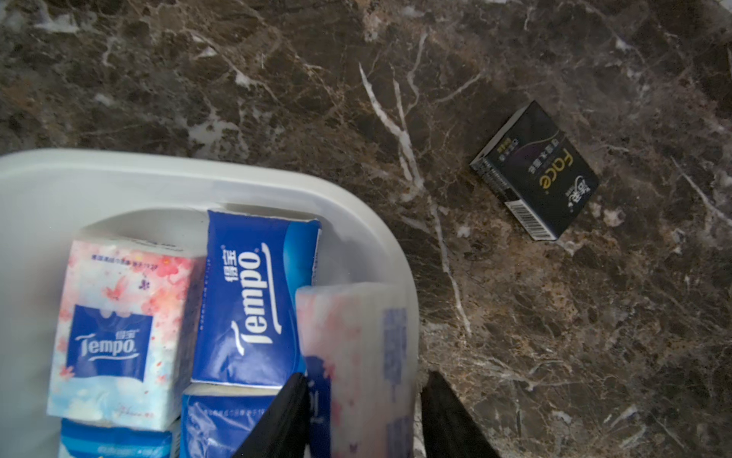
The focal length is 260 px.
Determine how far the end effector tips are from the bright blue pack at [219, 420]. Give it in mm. 73
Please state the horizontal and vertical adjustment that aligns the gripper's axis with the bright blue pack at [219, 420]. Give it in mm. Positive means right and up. (-65, -33)
